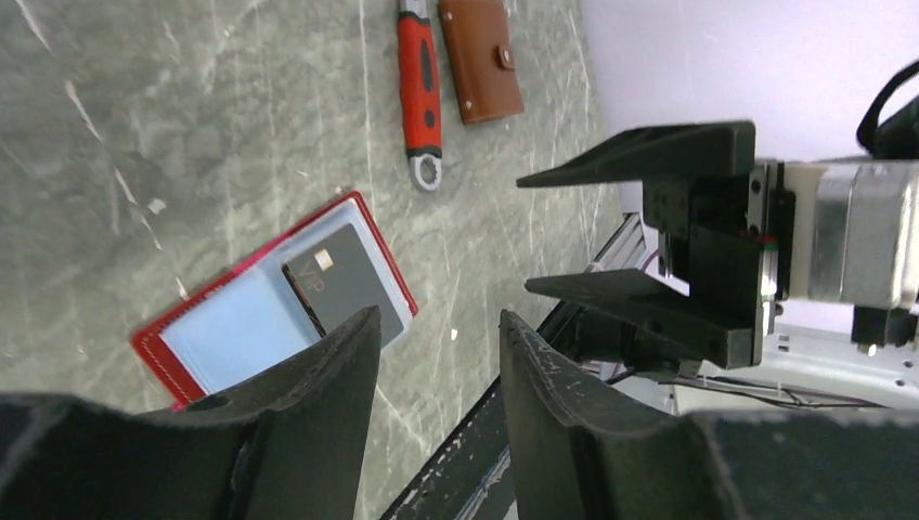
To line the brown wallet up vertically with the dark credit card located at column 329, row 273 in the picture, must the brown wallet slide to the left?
yes
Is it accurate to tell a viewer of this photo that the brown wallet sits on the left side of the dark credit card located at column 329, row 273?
no
